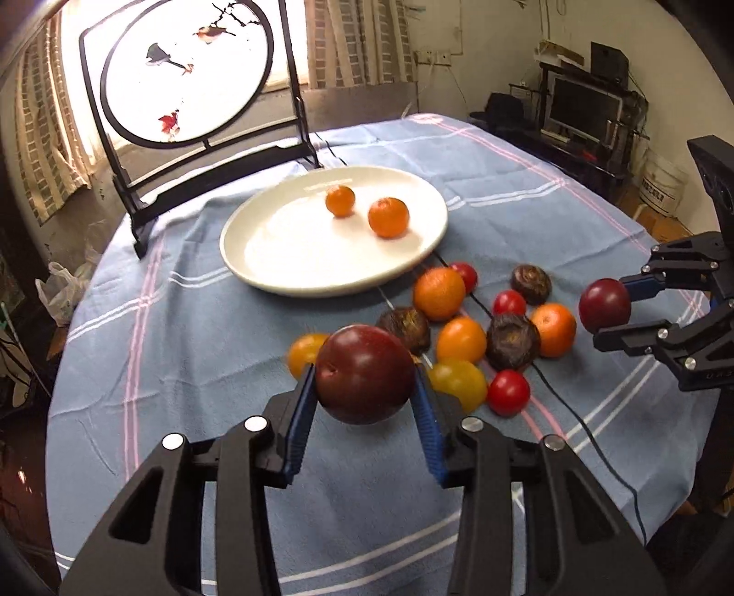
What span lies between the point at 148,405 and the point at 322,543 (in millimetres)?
187

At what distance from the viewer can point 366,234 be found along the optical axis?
1.009 feet

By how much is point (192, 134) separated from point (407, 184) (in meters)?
0.36

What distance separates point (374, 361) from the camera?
10.1cm

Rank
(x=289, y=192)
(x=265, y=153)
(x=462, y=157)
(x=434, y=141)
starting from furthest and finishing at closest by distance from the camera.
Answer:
(x=434, y=141), (x=462, y=157), (x=265, y=153), (x=289, y=192)

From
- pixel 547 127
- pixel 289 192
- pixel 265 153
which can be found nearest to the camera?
pixel 289 192

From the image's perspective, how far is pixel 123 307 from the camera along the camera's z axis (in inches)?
10.61

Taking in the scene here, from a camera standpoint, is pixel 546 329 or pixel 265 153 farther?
pixel 265 153

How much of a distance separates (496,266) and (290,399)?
241 mm

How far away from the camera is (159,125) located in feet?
0.97

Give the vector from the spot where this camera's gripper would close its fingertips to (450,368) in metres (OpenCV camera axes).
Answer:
(0.054, 0.006, 0.034)

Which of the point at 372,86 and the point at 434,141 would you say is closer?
the point at 434,141

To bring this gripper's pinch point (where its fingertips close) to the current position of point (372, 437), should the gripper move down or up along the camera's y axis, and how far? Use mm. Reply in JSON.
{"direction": "down", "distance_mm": 53}

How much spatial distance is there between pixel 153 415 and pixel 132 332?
0.12 meters

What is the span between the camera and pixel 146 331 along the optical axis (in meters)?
0.24

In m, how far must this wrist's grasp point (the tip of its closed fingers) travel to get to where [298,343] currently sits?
0.07

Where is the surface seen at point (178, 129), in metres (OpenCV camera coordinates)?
(-0.300, -0.279, 0.322)

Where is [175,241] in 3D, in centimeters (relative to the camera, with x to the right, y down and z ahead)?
(-28.7, -9.2, 35.7)

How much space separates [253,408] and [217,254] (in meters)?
0.22

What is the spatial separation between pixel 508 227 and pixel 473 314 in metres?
0.16

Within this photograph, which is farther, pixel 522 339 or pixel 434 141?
pixel 434 141

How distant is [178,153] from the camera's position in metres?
0.84

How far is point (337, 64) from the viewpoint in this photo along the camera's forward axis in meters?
0.73

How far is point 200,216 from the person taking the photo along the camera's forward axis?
0.39 meters

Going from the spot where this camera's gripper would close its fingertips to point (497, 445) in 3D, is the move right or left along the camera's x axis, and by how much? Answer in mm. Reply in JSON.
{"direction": "right", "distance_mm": 38}

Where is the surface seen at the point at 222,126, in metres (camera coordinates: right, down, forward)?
(-0.234, -0.291, 0.360)

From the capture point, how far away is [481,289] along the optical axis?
0.810ft
